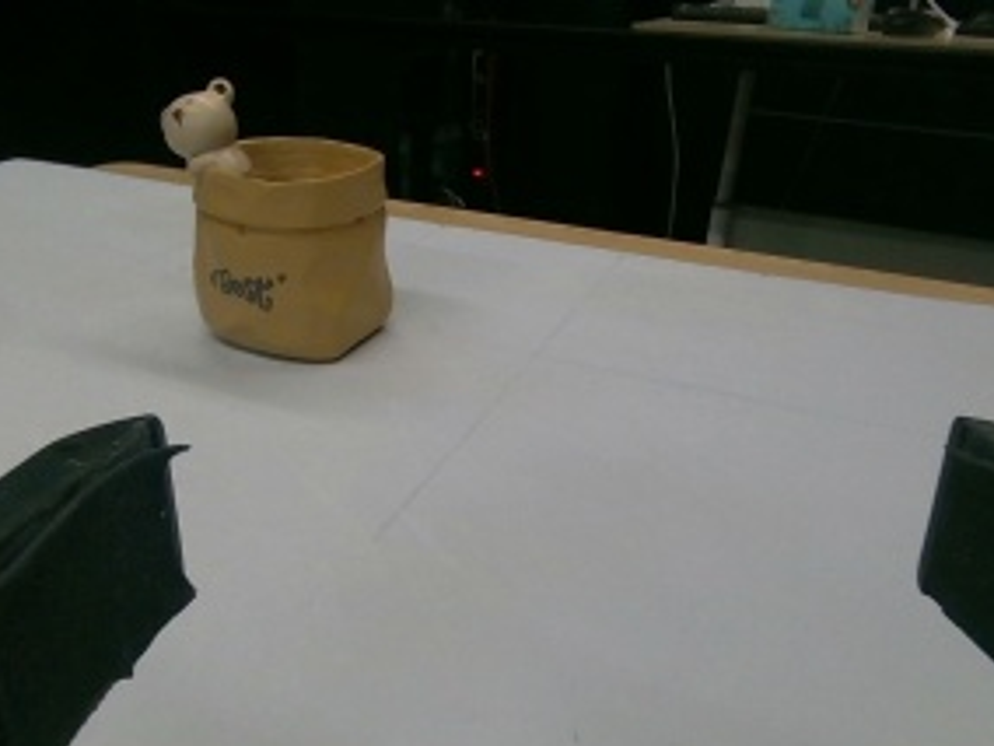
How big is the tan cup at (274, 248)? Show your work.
True size ≈ 7.6 cm
Opposite edges: (197, 248), (383, 248)
Apparent size = 383 - 197 = 186 px
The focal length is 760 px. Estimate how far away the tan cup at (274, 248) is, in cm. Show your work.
Distance = focal length × true size / apparent size = 760 × 7.6 / 186 = 31.1 cm
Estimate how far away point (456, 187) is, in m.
2.086
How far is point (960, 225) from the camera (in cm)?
151.4
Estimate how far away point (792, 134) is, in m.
1.577
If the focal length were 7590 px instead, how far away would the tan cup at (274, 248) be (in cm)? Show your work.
Distance = focal length × true size / apparent size = 7590 × 7.6 / 186 = 310.1 cm
